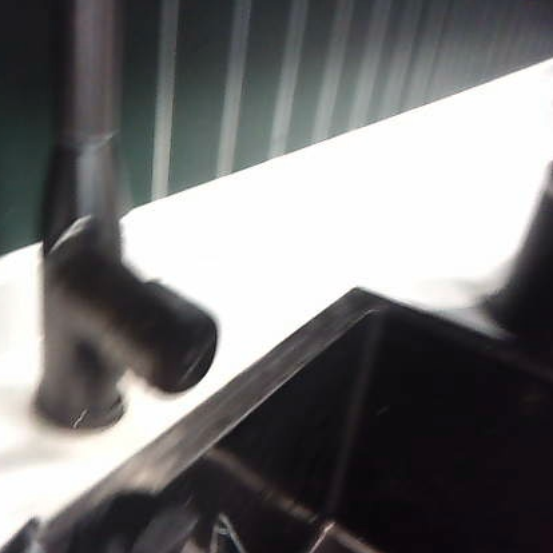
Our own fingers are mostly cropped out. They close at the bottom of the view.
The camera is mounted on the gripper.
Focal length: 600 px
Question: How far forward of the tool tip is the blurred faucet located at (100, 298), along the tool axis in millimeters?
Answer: 160mm.

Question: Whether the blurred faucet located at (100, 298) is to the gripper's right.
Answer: No.

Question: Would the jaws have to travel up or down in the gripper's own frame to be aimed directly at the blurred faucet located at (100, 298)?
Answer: Down.

